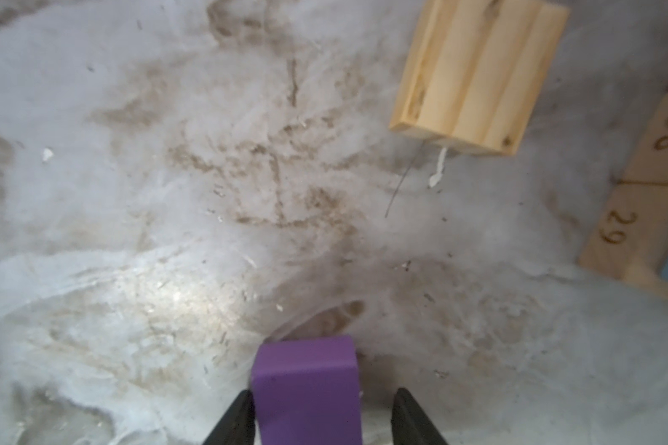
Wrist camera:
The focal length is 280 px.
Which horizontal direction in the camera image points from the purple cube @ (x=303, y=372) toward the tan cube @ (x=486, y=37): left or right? right
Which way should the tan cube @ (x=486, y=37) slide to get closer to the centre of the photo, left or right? left
